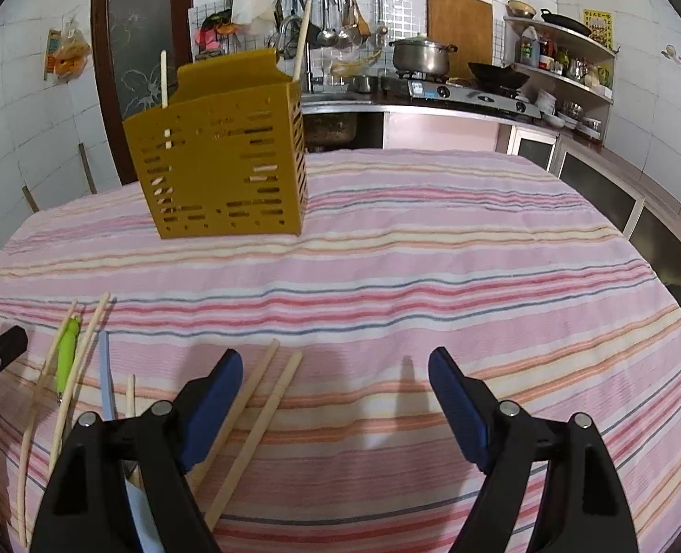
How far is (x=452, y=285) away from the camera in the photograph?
0.19m

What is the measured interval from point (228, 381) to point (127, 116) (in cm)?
180.5

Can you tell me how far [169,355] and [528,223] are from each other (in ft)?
1.12

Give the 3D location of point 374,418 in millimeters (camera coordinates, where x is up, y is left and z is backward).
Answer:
(-69, -17, -127)

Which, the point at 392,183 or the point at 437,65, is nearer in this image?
the point at 392,183

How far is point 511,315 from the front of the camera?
0.552 ft

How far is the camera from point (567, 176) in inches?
39.27

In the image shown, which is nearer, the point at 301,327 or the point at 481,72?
the point at 301,327

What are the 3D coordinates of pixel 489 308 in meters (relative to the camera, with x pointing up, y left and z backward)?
(-0.022, -0.101, -0.175)

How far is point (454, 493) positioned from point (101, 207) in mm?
518

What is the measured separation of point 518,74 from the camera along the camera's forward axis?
87.9 centimetres

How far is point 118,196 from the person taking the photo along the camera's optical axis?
337 millimetres

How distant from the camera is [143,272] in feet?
0.69

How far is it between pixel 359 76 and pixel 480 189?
1222 millimetres

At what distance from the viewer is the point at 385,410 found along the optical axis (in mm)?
130

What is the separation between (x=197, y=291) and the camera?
192mm

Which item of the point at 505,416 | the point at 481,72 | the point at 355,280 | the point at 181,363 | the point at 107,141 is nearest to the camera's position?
the point at 505,416
